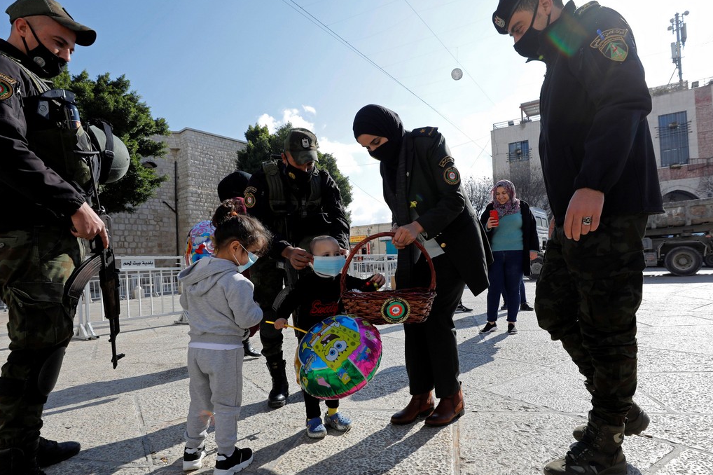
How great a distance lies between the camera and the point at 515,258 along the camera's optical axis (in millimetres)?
5361

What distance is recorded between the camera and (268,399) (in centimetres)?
284

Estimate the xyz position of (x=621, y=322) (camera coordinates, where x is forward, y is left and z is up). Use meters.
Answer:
(1.73, -1.05, -0.34)

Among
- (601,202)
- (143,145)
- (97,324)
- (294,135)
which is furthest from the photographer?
(143,145)

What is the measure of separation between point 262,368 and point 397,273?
1.88 m

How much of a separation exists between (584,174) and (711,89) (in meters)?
43.3

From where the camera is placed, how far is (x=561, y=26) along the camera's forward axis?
6.42 ft

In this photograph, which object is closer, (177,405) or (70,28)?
(70,28)

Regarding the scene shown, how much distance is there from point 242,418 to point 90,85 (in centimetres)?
1953

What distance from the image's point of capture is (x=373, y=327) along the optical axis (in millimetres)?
2100

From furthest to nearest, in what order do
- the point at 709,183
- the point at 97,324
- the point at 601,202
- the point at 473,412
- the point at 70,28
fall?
the point at 709,183 → the point at 97,324 → the point at 473,412 → the point at 70,28 → the point at 601,202

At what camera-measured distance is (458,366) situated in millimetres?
2432

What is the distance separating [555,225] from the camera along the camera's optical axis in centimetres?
205

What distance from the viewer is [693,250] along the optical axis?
12316 mm

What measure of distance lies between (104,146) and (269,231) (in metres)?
1.04

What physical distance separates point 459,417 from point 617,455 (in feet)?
2.86

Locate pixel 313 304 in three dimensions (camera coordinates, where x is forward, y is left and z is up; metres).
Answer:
(2.48, 0.25, -0.39)

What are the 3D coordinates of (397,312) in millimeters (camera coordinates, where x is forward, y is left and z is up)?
(2002, -189, -349)

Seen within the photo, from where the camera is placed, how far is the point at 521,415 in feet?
7.92

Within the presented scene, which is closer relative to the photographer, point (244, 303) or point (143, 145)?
point (244, 303)

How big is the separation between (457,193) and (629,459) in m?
1.47

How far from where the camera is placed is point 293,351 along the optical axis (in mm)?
4532

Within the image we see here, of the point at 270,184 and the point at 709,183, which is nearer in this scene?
the point at 270,184
